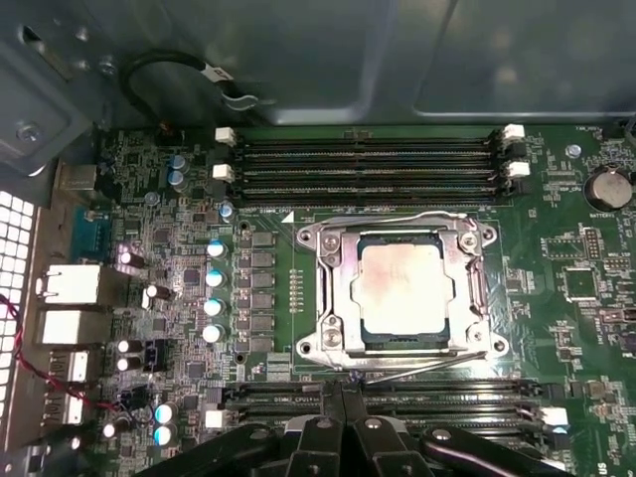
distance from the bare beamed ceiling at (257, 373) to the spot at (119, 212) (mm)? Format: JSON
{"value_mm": null}
Camera-to-green motherboard at (576, 328) range (mm)? Format: JSON
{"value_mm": 195}
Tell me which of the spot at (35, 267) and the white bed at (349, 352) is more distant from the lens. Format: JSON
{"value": null}
Depth reading at the small flat square cpu (mm)? Format: JSON
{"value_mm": 192}
Estimate how far from the lens the spot at (376, 271) is. In mm, please. Format: JSON
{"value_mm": 194}
